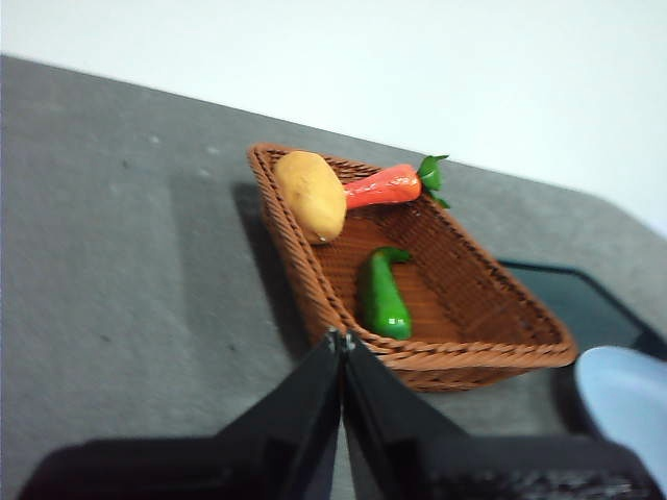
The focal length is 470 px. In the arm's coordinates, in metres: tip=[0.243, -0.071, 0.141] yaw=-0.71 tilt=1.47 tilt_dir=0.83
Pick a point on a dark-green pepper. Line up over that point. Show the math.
Dark-green pepper: pixel (383, 293)
Where the gripper would land: below the image
Gap right in the image ≈ 0.061 m
Gap up in the image ≈ 0.183 m
Image right, in the arm's axes = (cos(yaw), sin(yaw)) = (cos(-0.71), sin(-0.71)) = (0.758, -0.652)
Image up, in the arm's axes = (-sin(yaw), cos(yaw)) = (0.652, 0.758)
Move = gap right × image right + gap up × image up = 0.061 × (0.758, -0.652) + 0.183 × (0.652, 0.758) = (0.166, 0.099) m
Goal = tip + move = (0.243, -0.071) + (0.166, 0.099) = (0.409, 0.028) m
Length of the move = √(0.166² + 0.099²) = 0.193 m
Lined up before moving (within 0.02 m)? 0.193 ≥ 0.02, so no
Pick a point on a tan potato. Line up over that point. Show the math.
Tan potato: pixel (311, 194)
Where the gripper would land: below the image
Gap right in the image ≈ -0.006 m
Gap up in the image ≈ 0.264 m
Image right, in the arm's axes = (cos(yaw), sin(yaw)) = (cos(-0.71), sin(-0.71)) = (0.758, -0.652)
Image up, in the arm's axes = (-sin(yaw), cos(yaw)) = (0.652, 0.758)
Move = gap right × image right + gap up × image up = -0.006 × (0.758, -0.652) + 0.264 × (0.652, 0.758) = (0.168, 0.204) m
Goal = tip + move = (0.243, -0.071) + (0.168, 0.204) = (0.411, 0.133) m
Length of the move = √(0.168² + 0.204²) = 0.264 m
Lined up before moving (within 0.02 m)? 0.264 ≥ 0.02, so no
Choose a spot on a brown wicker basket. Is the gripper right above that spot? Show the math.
Brown wicker basket: pixel (314, 273)
Where the gripper would land: below the image
Gap right in the image ≈ 0.006 m
Gap up in the image ≈ 0.148 m
Image right, in the arm's axes = (cos(yaw), sin(yaw)) = (cos(-0.71), sin(-0.71)) = (0.758, -0.652)
Image up, in the arm's axes = (-sin(yaw), cos(yaw)) = (0.652, 0.758)
Move = gap right × image right + gap up × image up = 0.006 × (0.758, -0.652) + 0.148 × (0.652, 0.758) = (0.101, 0.108) m
Goal = tip + move = (0.243, -0.071) + (0.101, 0.108) = (0.344, 0.037) m
Length of the move = √(0.101² + 0.108²) = 0.148 m
Lined up (within 0.02 m)? 0.148 ≥ 0.02, so no
